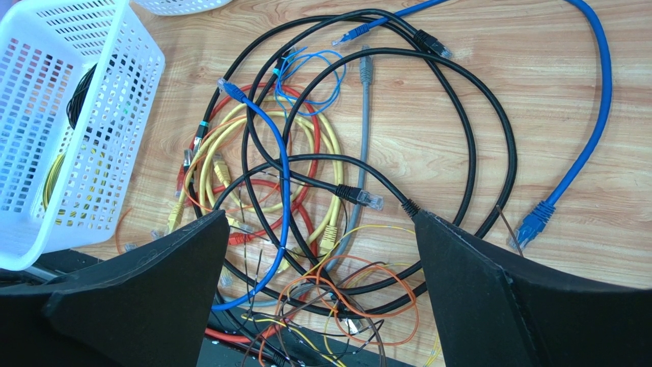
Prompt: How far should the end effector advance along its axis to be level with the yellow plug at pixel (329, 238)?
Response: It's 3.1 in.

